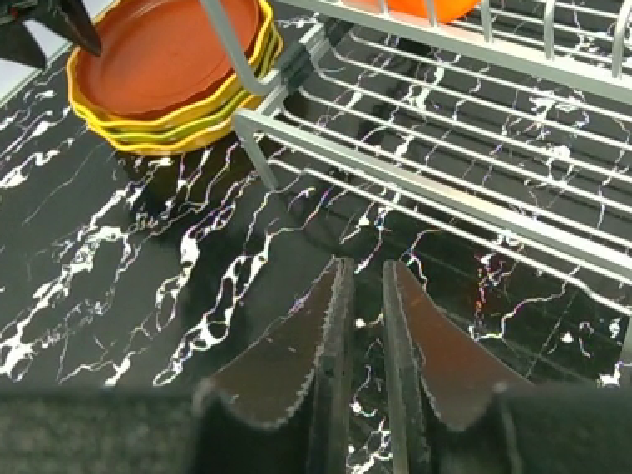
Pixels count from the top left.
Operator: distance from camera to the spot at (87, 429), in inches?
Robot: Its depth is about 1.4 in.
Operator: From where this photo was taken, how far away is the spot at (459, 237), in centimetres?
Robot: It's 46.5 cm away.
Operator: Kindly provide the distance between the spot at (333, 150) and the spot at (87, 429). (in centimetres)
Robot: It comes to 38.3 cm.
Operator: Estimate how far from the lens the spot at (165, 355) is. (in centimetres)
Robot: The camera is 48.5 cm from the spot at (165, 355).
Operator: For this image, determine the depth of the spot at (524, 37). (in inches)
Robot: The camera is 21.4 in from the spot at (524, 37).
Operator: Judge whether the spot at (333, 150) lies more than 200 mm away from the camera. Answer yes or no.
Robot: yes
